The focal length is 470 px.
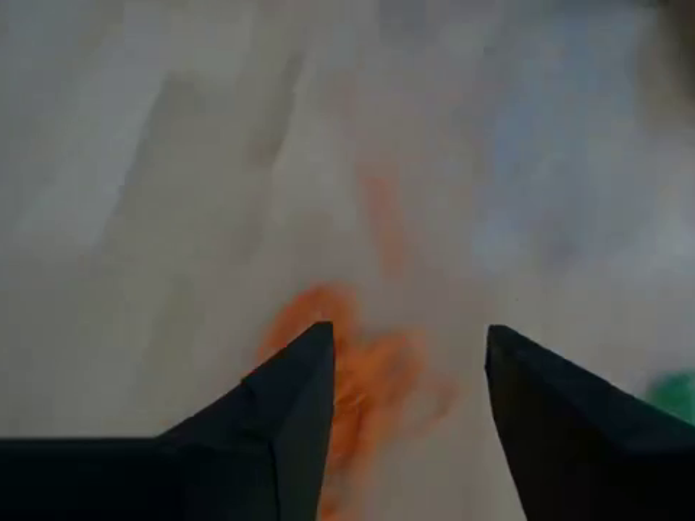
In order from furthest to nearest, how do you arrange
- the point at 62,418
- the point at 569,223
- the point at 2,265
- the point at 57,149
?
1. the point at 569,223
2. the point at 57,149
3. the point at 2,265
4. the point at 62,418

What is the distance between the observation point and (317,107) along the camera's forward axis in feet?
1.06

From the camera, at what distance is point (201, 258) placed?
0.883ft

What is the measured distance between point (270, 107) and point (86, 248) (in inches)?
5.67

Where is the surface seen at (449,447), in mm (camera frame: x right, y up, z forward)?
(56, -103, 253)

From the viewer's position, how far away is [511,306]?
0.29 meters

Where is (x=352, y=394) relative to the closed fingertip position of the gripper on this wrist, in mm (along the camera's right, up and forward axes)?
(-11, -50, 133)

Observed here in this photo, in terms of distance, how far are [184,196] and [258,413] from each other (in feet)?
0.79

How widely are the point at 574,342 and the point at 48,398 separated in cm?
29.6

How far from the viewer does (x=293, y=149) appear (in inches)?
12.09

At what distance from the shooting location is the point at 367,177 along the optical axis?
30.9cm

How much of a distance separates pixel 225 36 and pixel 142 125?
9.3 cm

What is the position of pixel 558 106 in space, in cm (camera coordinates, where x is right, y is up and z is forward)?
(16.8, 12.3, 36.7)

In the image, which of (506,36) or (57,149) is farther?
(506,36)

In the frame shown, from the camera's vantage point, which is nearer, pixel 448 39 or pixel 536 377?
pixel 536 377

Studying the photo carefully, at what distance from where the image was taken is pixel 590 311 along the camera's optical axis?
0.988 feet

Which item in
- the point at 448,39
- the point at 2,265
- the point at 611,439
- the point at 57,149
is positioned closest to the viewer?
the point at 611,439

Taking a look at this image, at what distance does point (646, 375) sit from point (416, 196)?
187mm

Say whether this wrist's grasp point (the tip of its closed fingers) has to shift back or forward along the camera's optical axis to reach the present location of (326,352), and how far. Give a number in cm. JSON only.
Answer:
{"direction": "back", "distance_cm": 1.9}

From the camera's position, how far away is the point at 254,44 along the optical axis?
33.4cm

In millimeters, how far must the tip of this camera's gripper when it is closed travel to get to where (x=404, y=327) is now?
168

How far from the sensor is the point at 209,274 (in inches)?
10.49

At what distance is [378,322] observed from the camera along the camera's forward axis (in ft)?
0.90

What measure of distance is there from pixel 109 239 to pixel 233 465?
249 mm

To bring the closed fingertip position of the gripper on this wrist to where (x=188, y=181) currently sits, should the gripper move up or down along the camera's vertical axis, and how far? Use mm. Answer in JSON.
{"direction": "up", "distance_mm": 67}

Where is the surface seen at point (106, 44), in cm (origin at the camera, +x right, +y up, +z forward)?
(-16.0, 14.3, 31.2)

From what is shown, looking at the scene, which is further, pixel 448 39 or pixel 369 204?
pixel 448 39
